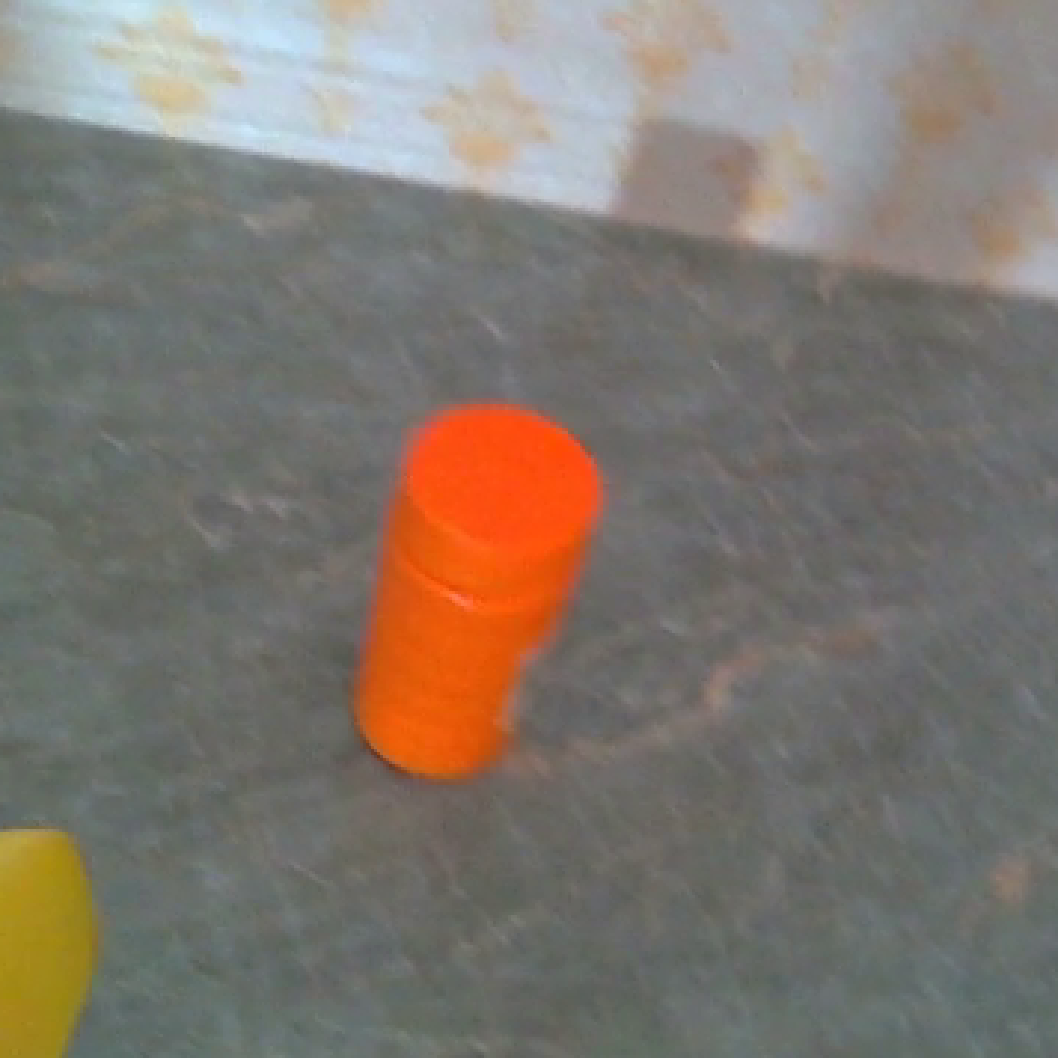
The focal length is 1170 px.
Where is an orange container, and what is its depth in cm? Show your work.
Location: (500, 494)
Opposite edges: (381, 571), (561, 611)
Span in pixels = sqrt((561 - 381)^2 + (611 - 571)^2) = 184 px
Actual span: about 4.8 cm
Distance = focal length * actual span / span in pixels = 1170 * 4.8 / 184 = 30.5 cm
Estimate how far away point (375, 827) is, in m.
0.336
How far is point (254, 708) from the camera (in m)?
0.351
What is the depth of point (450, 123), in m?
0.553
